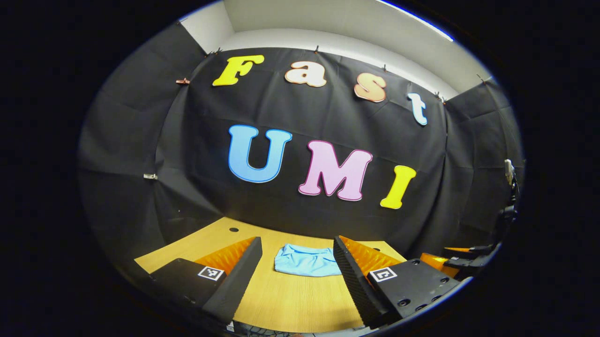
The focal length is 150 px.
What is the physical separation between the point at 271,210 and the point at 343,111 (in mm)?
762

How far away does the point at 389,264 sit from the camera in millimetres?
75

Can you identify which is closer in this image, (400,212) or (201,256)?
(201,256)

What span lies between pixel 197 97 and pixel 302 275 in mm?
1277

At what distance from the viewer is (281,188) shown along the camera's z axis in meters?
0.790

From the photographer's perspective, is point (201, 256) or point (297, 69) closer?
point (201, 256)

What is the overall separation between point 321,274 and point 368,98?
1094mm

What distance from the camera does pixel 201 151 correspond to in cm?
74.6

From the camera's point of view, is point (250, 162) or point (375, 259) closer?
point (375, 259)

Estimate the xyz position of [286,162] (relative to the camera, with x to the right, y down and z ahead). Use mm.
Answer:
(-89, -57, 778)

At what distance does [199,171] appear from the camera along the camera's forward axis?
29.90 inches

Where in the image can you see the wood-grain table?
(290, 299)

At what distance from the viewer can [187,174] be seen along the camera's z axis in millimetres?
730

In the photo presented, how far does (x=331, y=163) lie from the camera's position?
0.774 metres

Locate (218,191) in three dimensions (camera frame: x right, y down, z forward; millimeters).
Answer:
(-500, 133, 793)

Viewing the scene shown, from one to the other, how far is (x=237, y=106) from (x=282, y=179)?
1.798 ft

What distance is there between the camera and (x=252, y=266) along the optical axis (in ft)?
0.335

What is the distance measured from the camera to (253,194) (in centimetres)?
79.8
